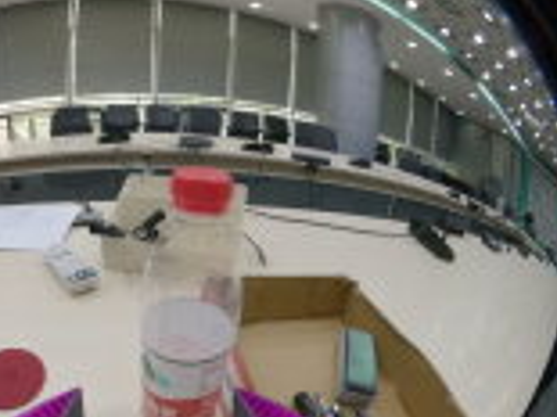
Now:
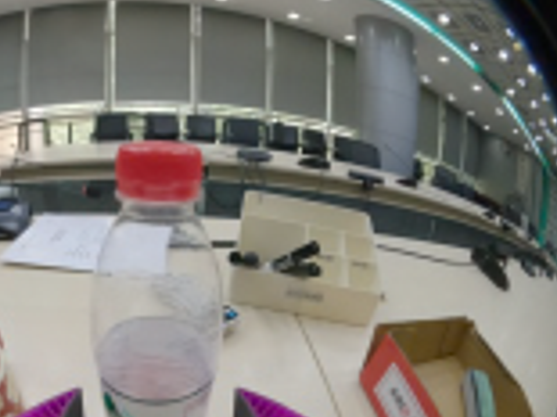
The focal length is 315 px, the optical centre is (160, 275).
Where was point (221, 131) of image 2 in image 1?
[180, 120]
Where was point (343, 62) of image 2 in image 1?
[305, 49]
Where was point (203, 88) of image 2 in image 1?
[162, 78]
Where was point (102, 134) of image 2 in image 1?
[63, 128]
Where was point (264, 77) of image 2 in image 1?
[225, 66]
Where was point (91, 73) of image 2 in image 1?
[53, 68]
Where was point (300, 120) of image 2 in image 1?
[259, 106]
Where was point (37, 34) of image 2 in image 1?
[2, 32]
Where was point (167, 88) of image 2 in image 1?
[127, 80]
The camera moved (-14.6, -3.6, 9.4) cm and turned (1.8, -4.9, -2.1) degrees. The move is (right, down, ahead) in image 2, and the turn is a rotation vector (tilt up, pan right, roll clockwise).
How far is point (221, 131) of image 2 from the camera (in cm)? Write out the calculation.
Same point in image 1: (180, 120)
Lens distortion: too large to triangulate
Depth by eye ~ 471.9 cm
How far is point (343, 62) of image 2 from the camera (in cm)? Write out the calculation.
Same point in image 1: (305, 49)
Lens distortion: too large to triangulate
Depth by eye ~ 412.4 cm
